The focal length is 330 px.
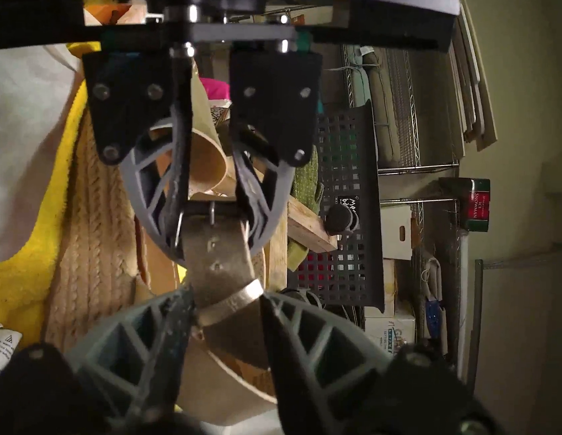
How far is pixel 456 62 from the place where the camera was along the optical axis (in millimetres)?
2035

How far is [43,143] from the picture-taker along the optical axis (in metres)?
0.15

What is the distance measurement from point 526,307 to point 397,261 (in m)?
1.21

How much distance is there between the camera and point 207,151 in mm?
235

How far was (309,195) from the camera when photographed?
0.58 metres

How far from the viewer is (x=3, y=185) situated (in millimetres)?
134

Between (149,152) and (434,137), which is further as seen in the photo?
(434,137)

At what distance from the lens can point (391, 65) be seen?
228.3 centimetres

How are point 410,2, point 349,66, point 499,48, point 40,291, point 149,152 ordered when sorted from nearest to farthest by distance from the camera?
1. point 410,2
2. point 149,152
3. point 40,291
4. point 349,66
5. point 499,48

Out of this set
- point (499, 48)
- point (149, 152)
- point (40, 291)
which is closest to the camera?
point (149, 152)

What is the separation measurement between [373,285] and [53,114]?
756mm

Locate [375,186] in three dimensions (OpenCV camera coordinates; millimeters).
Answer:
(220, -73, 773)

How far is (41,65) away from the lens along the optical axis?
0.15m

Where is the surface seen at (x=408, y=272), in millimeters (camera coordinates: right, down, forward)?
(877, 370, 2279)

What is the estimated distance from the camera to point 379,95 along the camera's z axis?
2222 millimetres

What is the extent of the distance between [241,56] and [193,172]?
0.526 ft

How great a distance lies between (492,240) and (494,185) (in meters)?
0.40

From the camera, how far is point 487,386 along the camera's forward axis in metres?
2.48

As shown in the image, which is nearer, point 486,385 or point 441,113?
point 441,113

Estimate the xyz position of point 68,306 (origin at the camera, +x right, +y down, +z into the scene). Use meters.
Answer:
(-0.101, 0.044, 0.139)

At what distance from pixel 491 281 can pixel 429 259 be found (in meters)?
0.70

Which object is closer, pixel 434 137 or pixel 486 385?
pixel 434 137

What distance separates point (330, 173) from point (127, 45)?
2.396 ft
